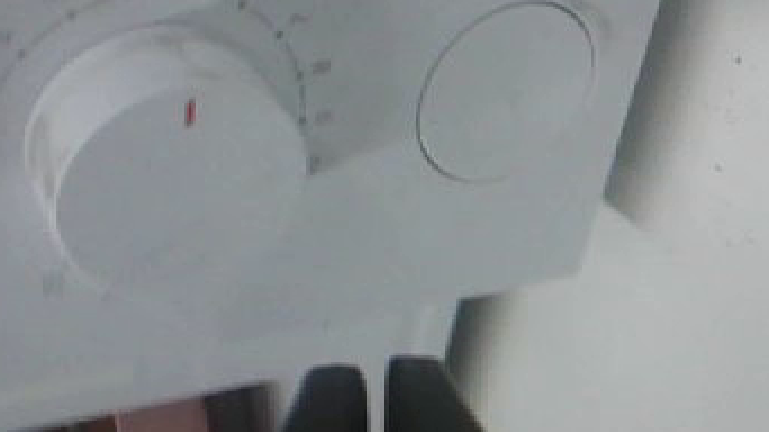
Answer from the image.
* **the round button located at (507, 93) real width:** 0.035 metres
* **range to the round button located at (507, 93):** 0.193 metres
